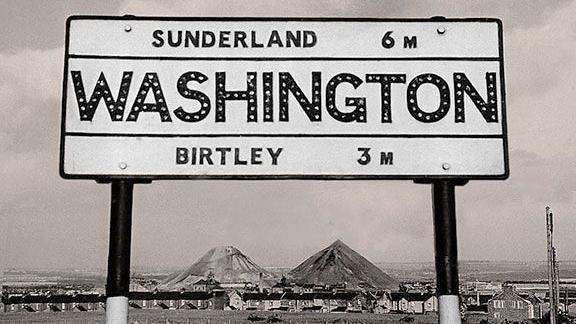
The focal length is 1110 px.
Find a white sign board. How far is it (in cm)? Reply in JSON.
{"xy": [283, 100], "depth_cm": 377.8}
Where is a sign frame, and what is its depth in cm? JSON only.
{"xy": [291, 175], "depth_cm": 373.1}
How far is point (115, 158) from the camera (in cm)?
374.3
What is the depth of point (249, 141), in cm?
374.8
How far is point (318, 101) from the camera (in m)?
3.782
